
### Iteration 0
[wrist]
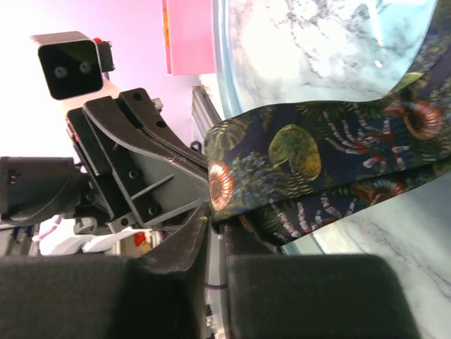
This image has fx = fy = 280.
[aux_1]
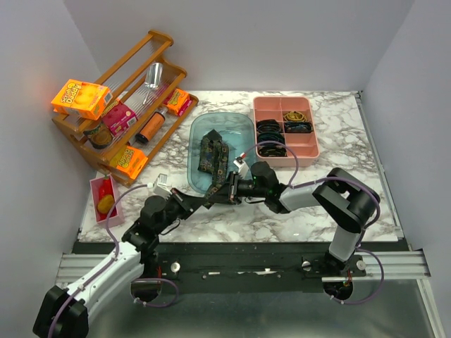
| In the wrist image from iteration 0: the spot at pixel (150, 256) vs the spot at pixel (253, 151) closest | the spot at pixel (150, 256) |

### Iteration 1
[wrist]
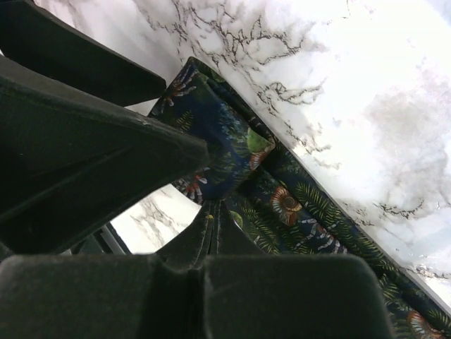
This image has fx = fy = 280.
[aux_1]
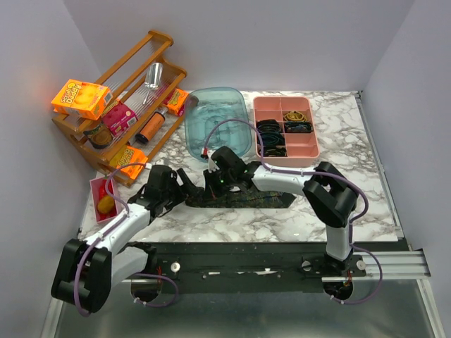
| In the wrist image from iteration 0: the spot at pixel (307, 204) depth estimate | 10.3 cm |
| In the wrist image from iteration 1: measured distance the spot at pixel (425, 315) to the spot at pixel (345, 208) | 6.4 cm |
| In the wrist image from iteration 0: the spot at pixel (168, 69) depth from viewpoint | 44.5 cm |
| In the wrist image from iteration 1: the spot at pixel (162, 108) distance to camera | 15.1 cm |
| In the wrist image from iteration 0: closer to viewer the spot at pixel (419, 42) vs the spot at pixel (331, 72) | the spot at pixel (419, 42) |
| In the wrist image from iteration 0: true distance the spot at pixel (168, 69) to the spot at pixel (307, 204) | 40.4 cm |
